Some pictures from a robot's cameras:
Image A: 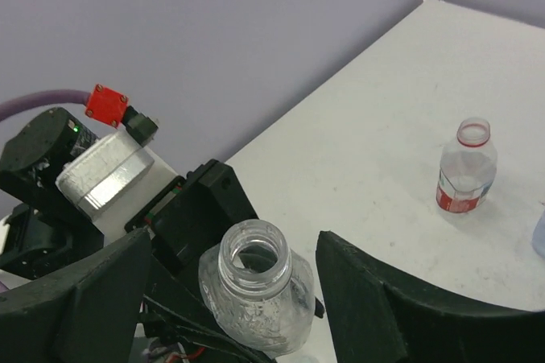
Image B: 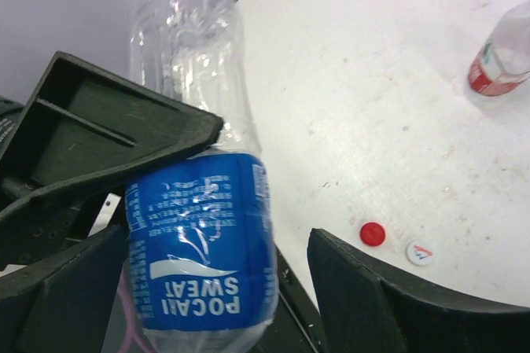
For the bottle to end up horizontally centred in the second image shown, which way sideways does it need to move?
left

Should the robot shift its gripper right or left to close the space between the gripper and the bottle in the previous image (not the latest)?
right

